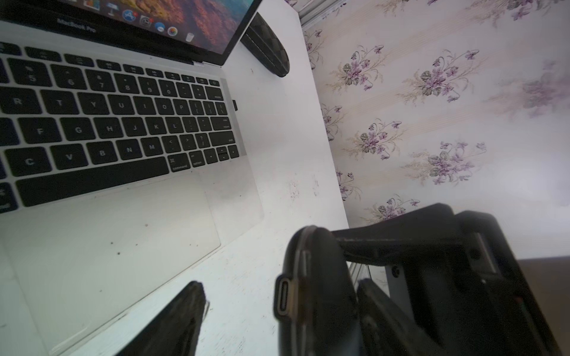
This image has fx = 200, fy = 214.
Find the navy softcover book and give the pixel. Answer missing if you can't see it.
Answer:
missing
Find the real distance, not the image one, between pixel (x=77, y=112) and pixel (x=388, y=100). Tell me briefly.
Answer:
Straight line: 68.1 cm.
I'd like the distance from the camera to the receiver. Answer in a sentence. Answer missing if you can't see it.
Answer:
It's roughly 29.6 cm from the lens.
